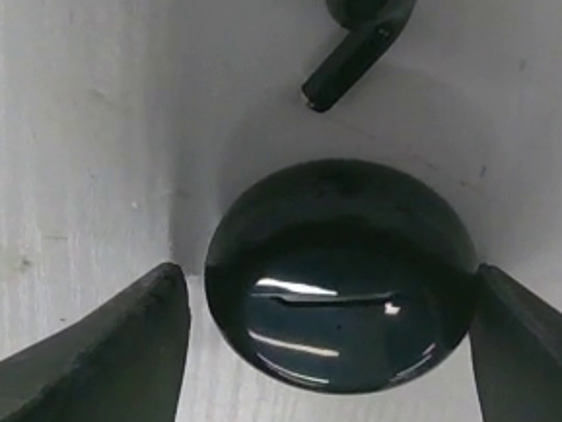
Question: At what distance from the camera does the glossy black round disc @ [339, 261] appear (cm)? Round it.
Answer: 13 cm.

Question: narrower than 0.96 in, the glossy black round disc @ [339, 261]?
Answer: Nope.

